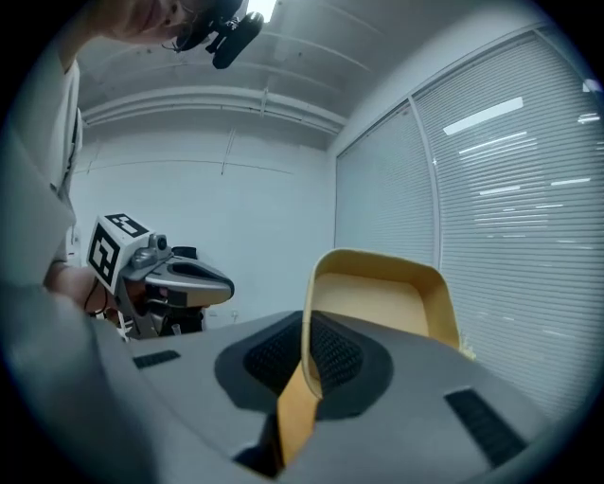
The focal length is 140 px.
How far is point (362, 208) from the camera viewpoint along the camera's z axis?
120.9 centimetres

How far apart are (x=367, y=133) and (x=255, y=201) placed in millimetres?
1362

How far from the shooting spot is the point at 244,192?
1497mm

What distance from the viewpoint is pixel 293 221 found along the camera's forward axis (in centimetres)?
166.1

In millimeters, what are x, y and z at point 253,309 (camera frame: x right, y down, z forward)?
(-548, 757, 1480)

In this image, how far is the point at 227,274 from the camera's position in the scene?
4.648 ft

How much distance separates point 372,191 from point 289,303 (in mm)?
1471

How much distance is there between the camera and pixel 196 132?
127.8cm

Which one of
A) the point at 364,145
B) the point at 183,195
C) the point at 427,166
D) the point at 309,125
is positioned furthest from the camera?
the point at 309,125

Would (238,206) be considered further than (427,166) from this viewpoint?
Yes

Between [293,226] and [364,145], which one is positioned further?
[293,226]

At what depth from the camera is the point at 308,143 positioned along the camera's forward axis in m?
1.752

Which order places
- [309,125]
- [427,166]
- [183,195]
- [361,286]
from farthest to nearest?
[309,125], [183,195], [427,166], [361,286]

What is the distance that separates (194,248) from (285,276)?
1013mm

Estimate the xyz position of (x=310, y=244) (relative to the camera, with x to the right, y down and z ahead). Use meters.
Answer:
(0.109, 0.035, 1.719)

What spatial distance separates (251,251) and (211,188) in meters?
0.845

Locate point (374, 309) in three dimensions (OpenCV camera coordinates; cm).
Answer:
(7.8, 7.3, 13.6)

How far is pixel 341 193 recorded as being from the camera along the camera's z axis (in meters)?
1.501

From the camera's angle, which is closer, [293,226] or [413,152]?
[413,152]

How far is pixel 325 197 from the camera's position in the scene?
1.809m

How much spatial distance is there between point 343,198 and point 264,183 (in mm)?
914

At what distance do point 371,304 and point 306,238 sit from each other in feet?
5.150

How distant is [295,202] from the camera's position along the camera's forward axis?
5.512ft
